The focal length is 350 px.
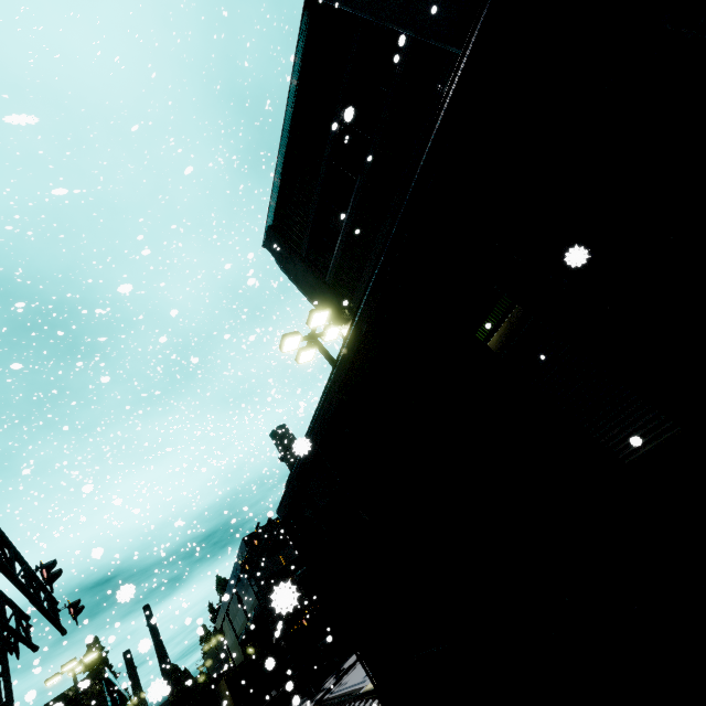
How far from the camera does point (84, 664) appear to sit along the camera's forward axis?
144 feet

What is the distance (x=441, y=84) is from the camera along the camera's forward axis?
8000 mm

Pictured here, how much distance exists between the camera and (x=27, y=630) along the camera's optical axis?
39.4 feet

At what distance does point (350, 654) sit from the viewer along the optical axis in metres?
25.0

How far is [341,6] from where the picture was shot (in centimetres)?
930

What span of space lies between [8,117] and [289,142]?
500 inches

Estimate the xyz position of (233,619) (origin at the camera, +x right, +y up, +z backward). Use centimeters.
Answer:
(-1318, -2934, -3888)

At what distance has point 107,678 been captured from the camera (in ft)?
92.9

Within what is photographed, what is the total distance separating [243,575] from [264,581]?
27.5 feet

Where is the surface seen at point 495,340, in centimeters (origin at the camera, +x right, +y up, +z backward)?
(342, 30, -845)

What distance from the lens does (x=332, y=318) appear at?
497 inches

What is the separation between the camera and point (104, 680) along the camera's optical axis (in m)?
27.9

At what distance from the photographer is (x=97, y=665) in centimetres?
4475

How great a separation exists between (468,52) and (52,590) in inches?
600

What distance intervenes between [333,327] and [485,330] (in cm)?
586

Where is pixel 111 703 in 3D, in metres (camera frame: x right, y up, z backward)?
(-22.66, -32.93, -33.19)
